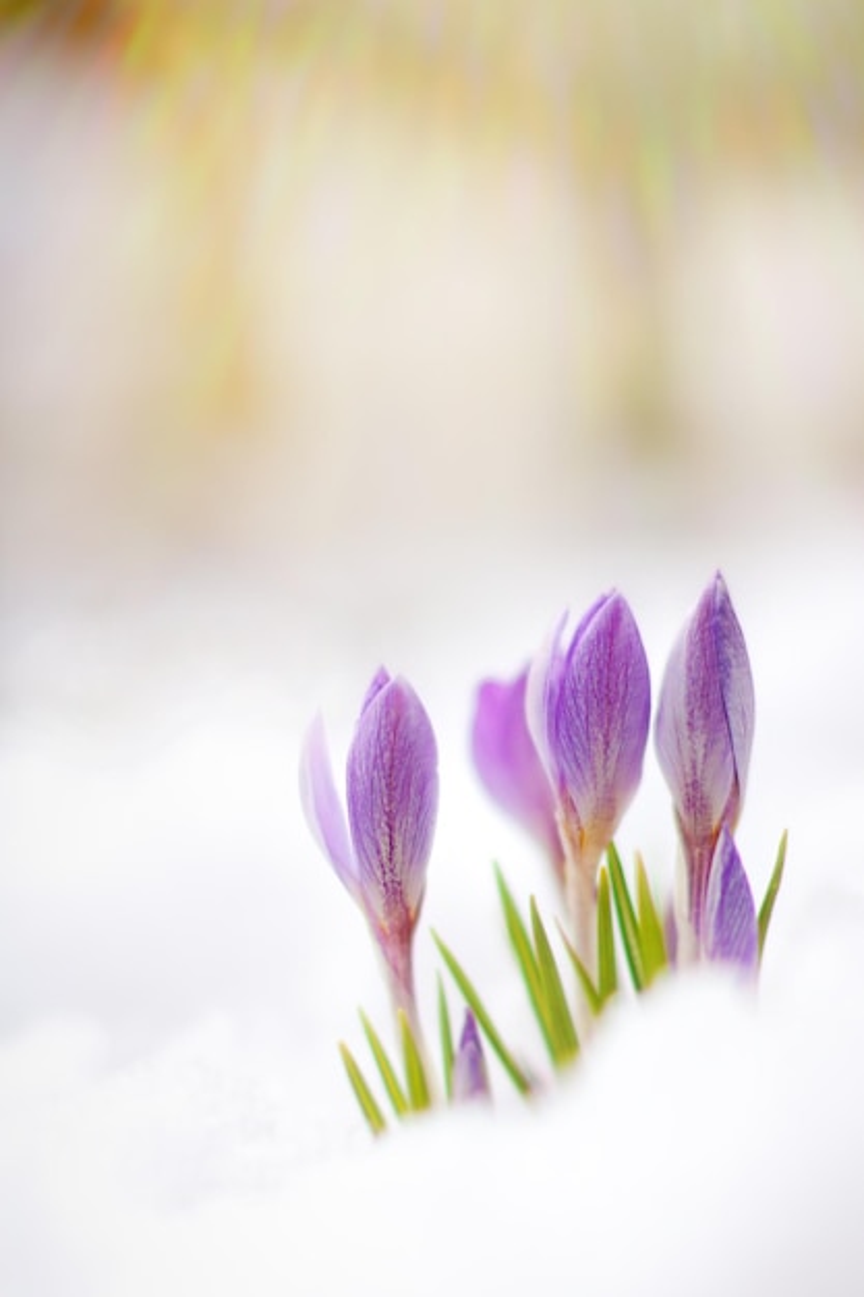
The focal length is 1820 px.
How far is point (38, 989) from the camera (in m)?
0.33
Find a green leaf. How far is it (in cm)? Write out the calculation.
Position in the image: (527, 962)
Edges: (498, 869), (554, 1059)
Span in pixels = √((554 - 498)² + (1059 - 869)²) = 198 px
Real span ≈ 3.3 cm
Distance = focal length · real span / span in pixels = 1820 · 3.3 / 198 = 30.3 cm
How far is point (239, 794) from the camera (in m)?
0.37
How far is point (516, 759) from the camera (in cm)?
31.0
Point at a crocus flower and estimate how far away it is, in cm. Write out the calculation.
Position in the image: (705, 738)
Edges: (697, 949), (717, 572)
Span in pixels = √((717 - 697)² + (949 - 572)²) = 378 px
Real span ≈ 5.8 cm
Distance = focal length · real span / span in pixels = 1820 · 5.8 / 378 = 27.9 cm
